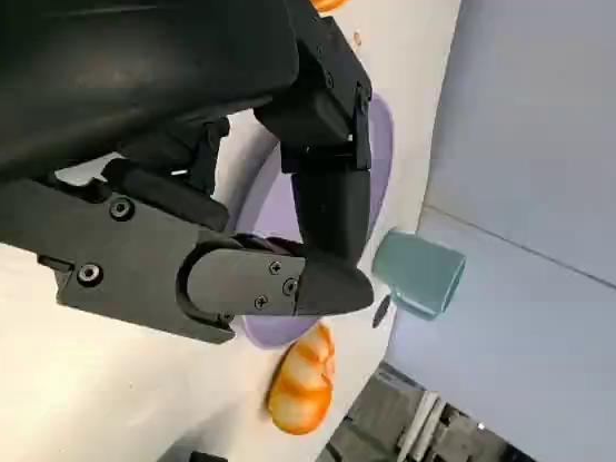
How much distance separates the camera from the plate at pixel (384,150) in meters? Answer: It's about 0.360 meters away.
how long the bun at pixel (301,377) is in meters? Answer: It measures roughly 0.107 meters.
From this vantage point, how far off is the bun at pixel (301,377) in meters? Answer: Roughly 0.405 meters.
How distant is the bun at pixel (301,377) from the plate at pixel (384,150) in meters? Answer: About 0.221 meters apart.
